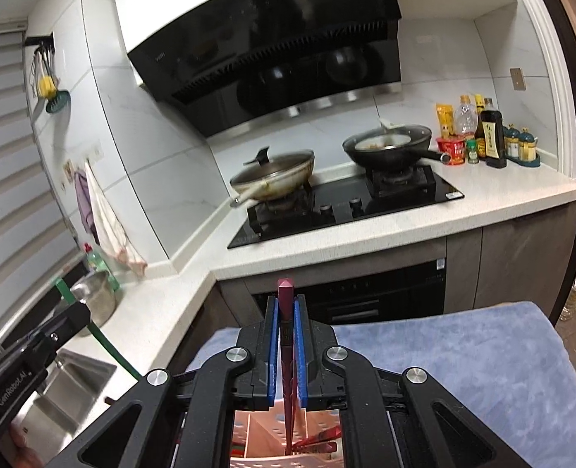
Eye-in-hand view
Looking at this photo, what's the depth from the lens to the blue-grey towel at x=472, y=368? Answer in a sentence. The camera is separated from the blue-grey towel at x=472, y=368 by 26.4 cm.
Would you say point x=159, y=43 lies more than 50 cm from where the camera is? yes
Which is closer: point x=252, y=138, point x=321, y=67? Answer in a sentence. Between point x=252, y=138 and point x=321, y=67, the one closer to the camera is point x=321, y=67.
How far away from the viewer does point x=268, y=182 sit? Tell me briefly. The range from the camera to point x=268, y=182 is 80.0 cm.
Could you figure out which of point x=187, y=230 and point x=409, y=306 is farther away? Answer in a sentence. When point x=187, y=230 and point x=409, y=306 are compared by camera distance, the farther is point x=187, y=230.
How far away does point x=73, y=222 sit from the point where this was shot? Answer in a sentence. Seen from the camera, point x=73, y=222 lies at a depth of 78.4 cm.
